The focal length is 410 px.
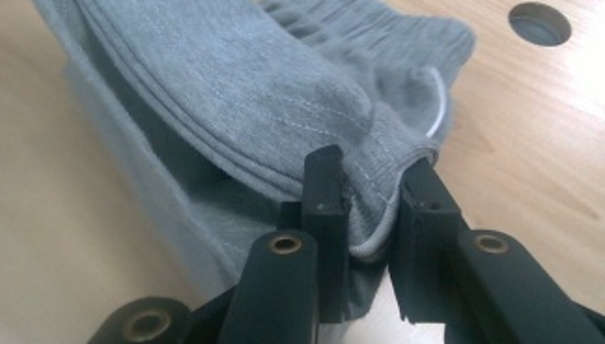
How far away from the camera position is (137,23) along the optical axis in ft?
0.497

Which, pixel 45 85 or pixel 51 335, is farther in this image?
pixel 45 85

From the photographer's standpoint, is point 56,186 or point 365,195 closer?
point 365,195

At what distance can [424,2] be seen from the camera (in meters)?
0.322

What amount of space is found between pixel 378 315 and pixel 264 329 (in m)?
0.174

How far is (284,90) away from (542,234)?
7.40 inches

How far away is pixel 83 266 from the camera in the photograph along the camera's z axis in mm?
229

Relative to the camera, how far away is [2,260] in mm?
231

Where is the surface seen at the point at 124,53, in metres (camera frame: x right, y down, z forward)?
(-0.062, -0.042, 0.144)

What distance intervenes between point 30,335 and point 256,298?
0.210 meters

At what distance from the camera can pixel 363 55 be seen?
0.233 metres

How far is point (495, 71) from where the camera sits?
0.944 feet

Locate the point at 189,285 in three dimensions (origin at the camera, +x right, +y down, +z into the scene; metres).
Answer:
(-0.060, 0.060, 0.222)

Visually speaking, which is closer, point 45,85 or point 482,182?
point 482,182

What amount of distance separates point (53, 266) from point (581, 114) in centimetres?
34.4

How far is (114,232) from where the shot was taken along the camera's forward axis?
237 mm

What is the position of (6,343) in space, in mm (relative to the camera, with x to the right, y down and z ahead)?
(-146, 84, 212)

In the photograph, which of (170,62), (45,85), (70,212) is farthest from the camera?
(45,85)

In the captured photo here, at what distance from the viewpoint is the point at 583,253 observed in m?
0.226

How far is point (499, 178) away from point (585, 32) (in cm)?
16.4

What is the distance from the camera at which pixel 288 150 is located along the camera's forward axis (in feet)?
0.386

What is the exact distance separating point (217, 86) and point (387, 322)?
0.150 metres

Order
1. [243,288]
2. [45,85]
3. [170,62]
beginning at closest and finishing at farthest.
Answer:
[243,288]
[170,62]
[45,85]
